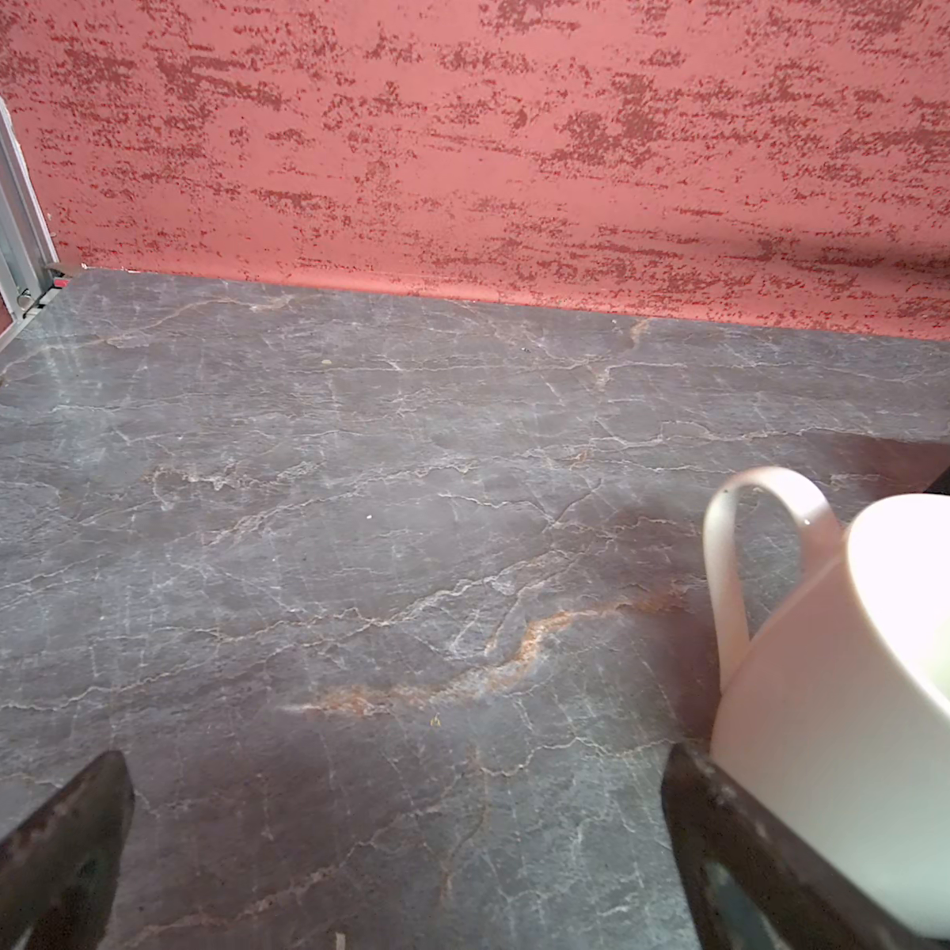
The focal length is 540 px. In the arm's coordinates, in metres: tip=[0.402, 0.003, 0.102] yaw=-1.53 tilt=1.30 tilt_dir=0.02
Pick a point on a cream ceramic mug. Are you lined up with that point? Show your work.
Cream ceramic mug: at (937, 723)
Where the gripper would land if it went straight down: (370, 909)
Gap right in the image ~ 0.101 m
Gap up in the image ~ 0.007 m
Image right, in the arm's axes = (cos(yaw), sin(yaw)) = (cos(-1.53), sin(-1.53)) = (0.041, -0.999)
Image up, in the arm's axes = (-sin(yaw), cos(yaw)) = (0.999, 0.041)
Move = gap right * image right + gap up * image up = 0.101 * (0.041, -0.999) + 0.007 * (0.999, 0.041) = (0.011, -0.101) m
Target = tip + move = (0.402, 0.003) + (0.011, -0.101) = (0.413, -0.098) m
Length of the move = sqrt(0.011**2 + (-0.101)**2) = 0.102 m
Lined up (within 0.02 m)? 0.102 >= 0.02, so no
